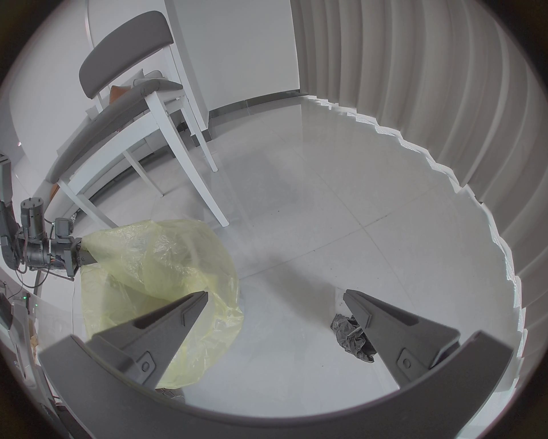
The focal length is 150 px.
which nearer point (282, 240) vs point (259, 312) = point (259, 312)
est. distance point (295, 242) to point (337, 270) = 14.1 centimetres
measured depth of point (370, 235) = 40.1 centimetres
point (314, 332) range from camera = 28.4 centimetres
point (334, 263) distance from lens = 37.4 centimetres
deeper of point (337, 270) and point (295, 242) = point (295, 242)
